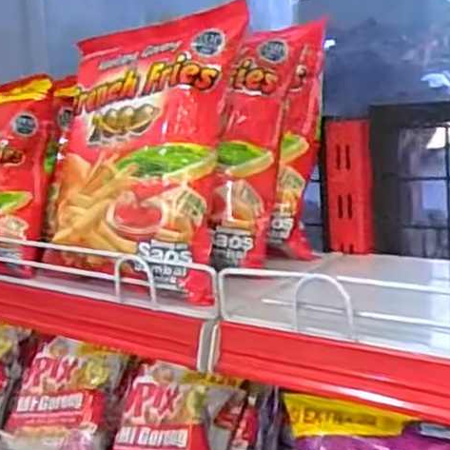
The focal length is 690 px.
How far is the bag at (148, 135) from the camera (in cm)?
61.1
